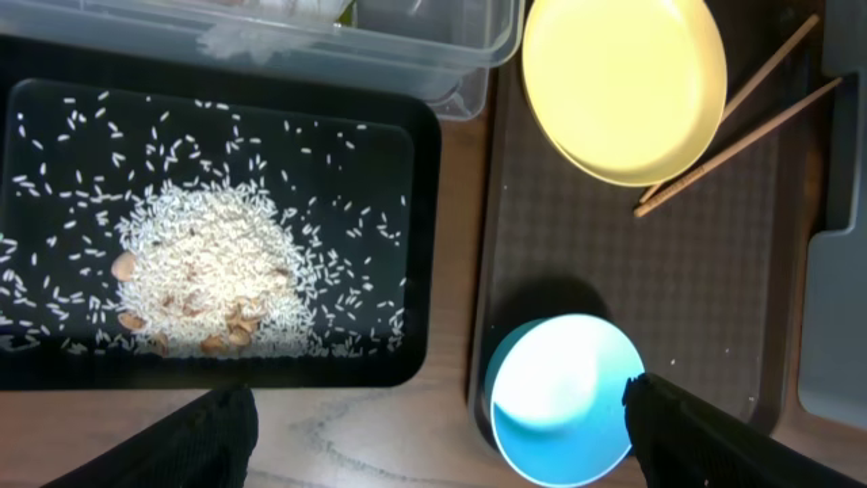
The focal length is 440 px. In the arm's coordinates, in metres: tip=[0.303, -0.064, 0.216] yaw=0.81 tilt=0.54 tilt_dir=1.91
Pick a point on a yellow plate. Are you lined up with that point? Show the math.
Yellow plate: pixel (625, 56)
Spot straight below the gripper: (350, 297)
Gap right in the image ~ 0.219 m
Gap up in the image ~ 0.196 m
Image right, in the arm's axes = (cos(yaw), sin(yaw)) = (cos(0.81), sin(0.81)) = (0.689, 0.724)
Image up, in the arm's axes = (-sin(yaw), cos(yaw)) = (-0.724, 0.689)
Move = gap right * image right + gap up * image up = 0.219 * (0.689, 0.724) + 0.196 * (-0.724, 0.689) = (0.009, 0.294) m
Goal = tip + move = (0.303, -0.064) + (0.009, 0.294) = (0.312, 0.230) m
Distance to move = sqrt(0.009**2 + 0.294**2) = 0.294 m
Lined up (within 0.02 m)? 0.294 >= 0.02, so no
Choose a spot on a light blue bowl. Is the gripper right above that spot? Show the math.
Light blue bowl: pixel (564, 363)
Spot straight below the gripper: (350, 297)
Gap right in the image ~ 0.164 m
Gap up in the image ~ -0.054 m
Image right, in the arm's axes = (cos(yaw), sin(yaw)) = (cos(0.81), sin(0.81)) = (0.689, 0.724)
Image up, in the arm's axes = (-sin(yaw), cos(yaw)) = (-0.724, 0.689)
Move = gap right * image right + gap up * image up = 0.164 * (0.689, 0.724) + (-0.054) * (-0.724, 0.689) = (0.152, 0.082) m
Goal = tip + move = (0.303, -0.064) + (0.152, 0.082) = (0.455, 0.018) m
Distance to move = sqrt(0.152**2 + 0.082**2) = 0.173 m
Lined up (within 0.02 m)? 0.173 >= 0.02, so no
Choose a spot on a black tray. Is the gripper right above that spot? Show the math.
Black tray: pixel (56, 68)
Spot straight below the gripper: (350, 297)
Gap right in the image ~ -0.176 m
Gap up in the image ~ 0.138 m
Image right, in the arm's axes = (cos(yaw), sin(yaw)) = (cos(0.81), sin(0.81)) = (0.689, 0.724)
Image up, in the arm's axes = (-sin(yaw), cos(yaw)) = (-0.724, 0.689)
Move = gap right * image right + gap up * image up = -0.176 * (0.689, 0.724) + 0.138 * (-0.724, 0.689) = (-0.221, -0.032) m
Goal = tip + move = (0.303, -0.064) + (-0.221, -0.032) = (0.082, -0.096) m
Distance to move = sqrt((-0.221)**2 + (-0.032)**2) = 0.223 m
Lined up (within 0.02 m)? 0.223 >= 0.02, so no
